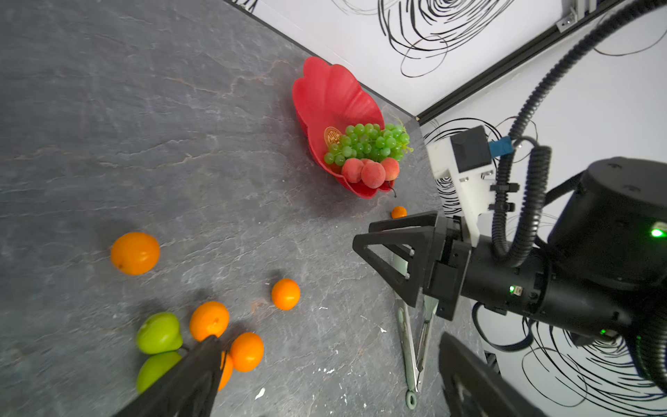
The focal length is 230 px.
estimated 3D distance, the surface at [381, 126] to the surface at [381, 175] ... 0.156 m
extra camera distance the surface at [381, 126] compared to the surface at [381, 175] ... 0.104 m
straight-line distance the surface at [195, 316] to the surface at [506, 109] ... 0.858 m
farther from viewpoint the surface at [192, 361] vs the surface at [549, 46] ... the surface at [549, 46]
